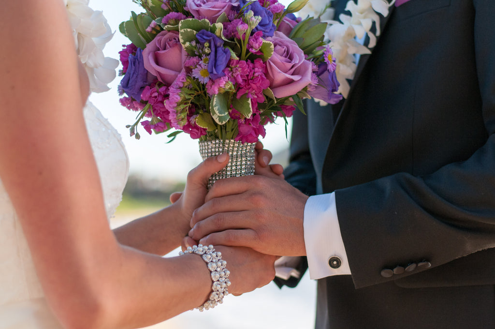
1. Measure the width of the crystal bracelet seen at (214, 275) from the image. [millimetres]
18 mm
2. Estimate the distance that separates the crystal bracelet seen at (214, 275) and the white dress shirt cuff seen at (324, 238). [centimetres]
13.6 cm
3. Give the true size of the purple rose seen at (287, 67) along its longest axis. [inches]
2.5 in
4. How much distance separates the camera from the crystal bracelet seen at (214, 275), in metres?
0.626 m
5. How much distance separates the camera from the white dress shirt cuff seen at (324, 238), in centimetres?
69.4 cm
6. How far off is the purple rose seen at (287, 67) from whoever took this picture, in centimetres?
63.8 cm
